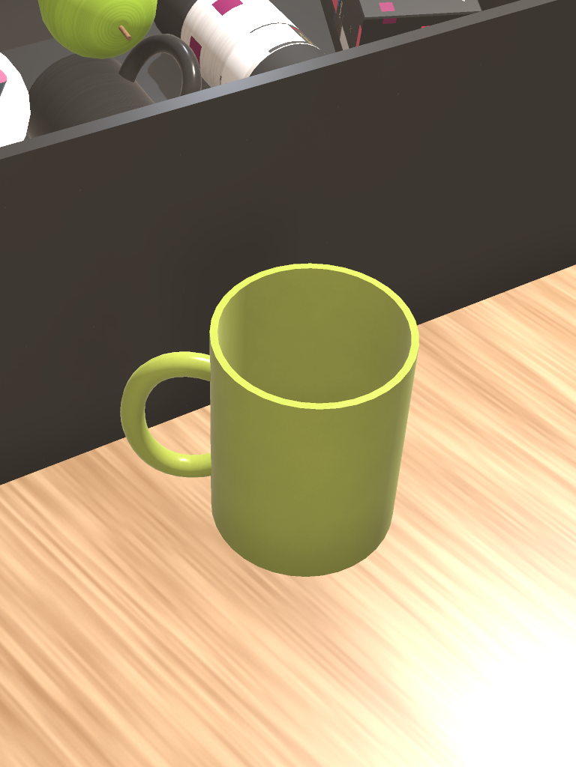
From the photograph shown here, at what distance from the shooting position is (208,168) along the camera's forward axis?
51.3cm

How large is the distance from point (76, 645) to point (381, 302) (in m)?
0.185

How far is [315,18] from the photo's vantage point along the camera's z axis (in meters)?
0.851

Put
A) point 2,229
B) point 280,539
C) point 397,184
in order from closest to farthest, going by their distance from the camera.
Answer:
point 2,229 < point 280,539 < point 397,184

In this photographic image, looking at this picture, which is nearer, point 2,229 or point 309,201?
point 2,229

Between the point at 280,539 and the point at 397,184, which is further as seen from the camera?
the point at 397,184

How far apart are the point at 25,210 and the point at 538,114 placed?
24.9 cm

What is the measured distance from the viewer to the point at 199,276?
551mm

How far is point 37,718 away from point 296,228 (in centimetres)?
23.0

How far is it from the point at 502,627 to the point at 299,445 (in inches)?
4.85

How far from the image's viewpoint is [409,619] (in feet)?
1.749

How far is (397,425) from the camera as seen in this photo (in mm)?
503

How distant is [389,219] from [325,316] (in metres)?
0.073

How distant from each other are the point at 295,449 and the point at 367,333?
0.075 meters

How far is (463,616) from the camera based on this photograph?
1.755 feet

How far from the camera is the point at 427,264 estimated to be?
2.055 feet

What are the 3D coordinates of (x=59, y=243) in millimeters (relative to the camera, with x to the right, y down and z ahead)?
(-88, -54, 499)

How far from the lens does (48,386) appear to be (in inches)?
21.57

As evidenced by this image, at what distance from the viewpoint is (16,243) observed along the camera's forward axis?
488 millimetres

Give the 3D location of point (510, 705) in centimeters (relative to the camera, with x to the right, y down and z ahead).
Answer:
(8.7, 12.6, 50.7)

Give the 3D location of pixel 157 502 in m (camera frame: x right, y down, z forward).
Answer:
(-0.057, 0.053, 0.570)

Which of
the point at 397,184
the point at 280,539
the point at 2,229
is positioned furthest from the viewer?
the point at 397,184
